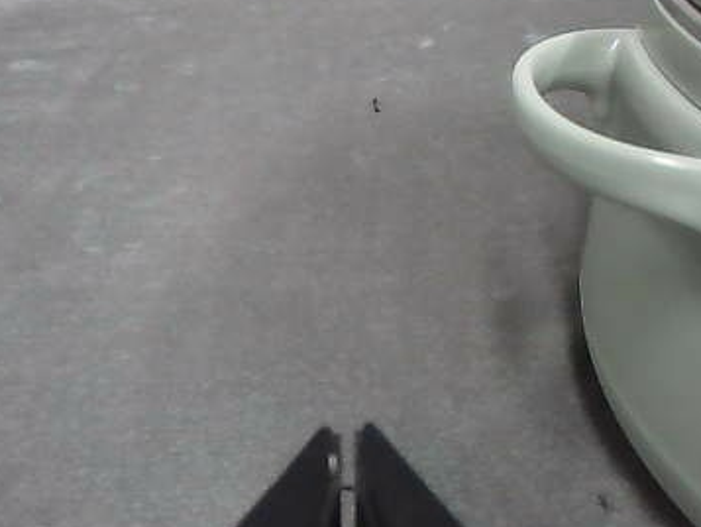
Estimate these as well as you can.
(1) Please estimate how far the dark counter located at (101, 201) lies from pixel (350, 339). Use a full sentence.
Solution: The real-world distance between the dark counter located at (101, 201) and pixel (350, 339) is approximately 15.2cm.
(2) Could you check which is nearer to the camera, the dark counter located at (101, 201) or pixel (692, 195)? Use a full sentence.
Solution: Looking at the dark counter located at (101, 201) and pixel (692, 195), what sits nearer the lens is pixel (692, 195).
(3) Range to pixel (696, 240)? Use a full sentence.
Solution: The estimated depth of pixel (696, 240) from the camera is 18.9cm.
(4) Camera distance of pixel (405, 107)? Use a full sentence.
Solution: The image puts pixel (405, 107) at a depth of 47.2cm.
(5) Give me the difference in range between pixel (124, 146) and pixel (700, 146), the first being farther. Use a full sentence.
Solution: With pixel (700, 146) set to zero depth, pixel (124, 146) sits at 26.9cm.
